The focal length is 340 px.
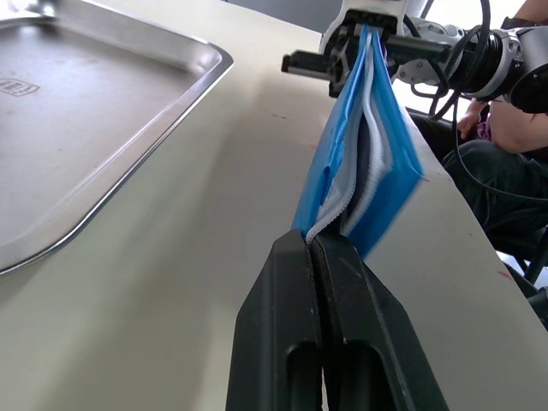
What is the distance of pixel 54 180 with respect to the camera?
6.82 inches

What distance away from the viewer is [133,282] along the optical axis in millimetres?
144

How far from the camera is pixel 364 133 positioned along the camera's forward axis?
104 millimetres

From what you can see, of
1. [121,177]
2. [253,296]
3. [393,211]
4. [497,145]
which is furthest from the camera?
[497,145]

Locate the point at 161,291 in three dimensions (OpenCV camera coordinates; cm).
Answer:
(-4.9, 3.7, 14.4)

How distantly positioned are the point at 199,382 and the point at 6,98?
22.7 cm

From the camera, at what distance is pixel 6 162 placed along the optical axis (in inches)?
6.98

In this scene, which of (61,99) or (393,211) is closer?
(393,211)

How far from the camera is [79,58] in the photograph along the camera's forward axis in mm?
291

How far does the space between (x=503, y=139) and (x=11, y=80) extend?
1024 mm

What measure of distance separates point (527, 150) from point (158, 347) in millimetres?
1063

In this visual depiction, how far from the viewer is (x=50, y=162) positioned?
0.603 ft

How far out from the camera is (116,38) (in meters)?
0.319

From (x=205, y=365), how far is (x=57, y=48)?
12.26 inches

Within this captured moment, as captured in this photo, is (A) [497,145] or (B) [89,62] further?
(A) [497,145]

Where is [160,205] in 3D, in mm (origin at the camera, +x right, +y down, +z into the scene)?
(-63, 0, 185)

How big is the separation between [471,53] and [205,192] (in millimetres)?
282

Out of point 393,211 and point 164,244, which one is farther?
point 164,244

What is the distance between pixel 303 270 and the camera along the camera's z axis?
0.230 ft

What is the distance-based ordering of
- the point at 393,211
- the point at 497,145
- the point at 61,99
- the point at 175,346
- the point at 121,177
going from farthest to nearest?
1. the point at 497,145
2. the point at 61,99
3. the point at 121,177
4. the point at 175,346
5. the point at 393,211

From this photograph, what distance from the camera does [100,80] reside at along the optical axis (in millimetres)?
270

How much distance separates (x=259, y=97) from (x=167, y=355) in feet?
0.862

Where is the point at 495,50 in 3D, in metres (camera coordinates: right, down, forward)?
(0.206, -0.144, 0.310)
